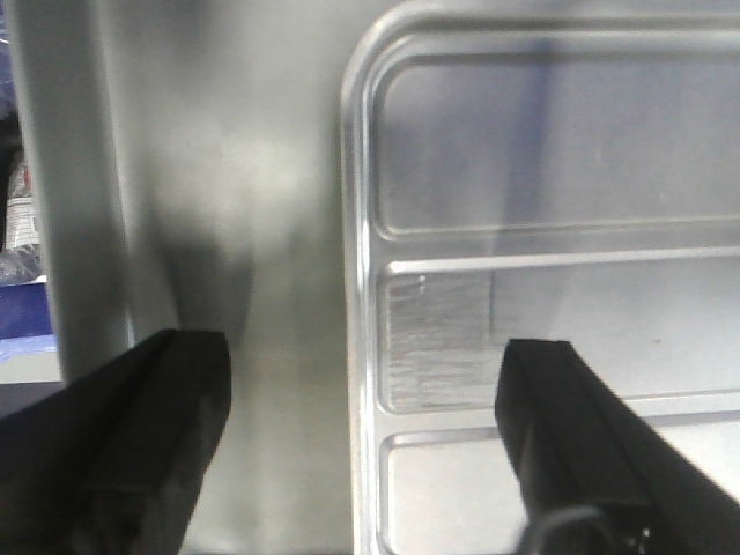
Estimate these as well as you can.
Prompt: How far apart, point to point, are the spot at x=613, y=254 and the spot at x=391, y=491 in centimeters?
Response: 7.9 cm

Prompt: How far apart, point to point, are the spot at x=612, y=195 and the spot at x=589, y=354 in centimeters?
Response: 3.9 cm

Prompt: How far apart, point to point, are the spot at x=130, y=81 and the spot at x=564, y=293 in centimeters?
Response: 10.7 cm

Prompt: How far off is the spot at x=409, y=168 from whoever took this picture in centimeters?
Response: 12.3 cm

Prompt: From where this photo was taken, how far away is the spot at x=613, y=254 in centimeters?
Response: 13.2 cm

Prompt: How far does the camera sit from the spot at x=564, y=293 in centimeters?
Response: 13.3 cm

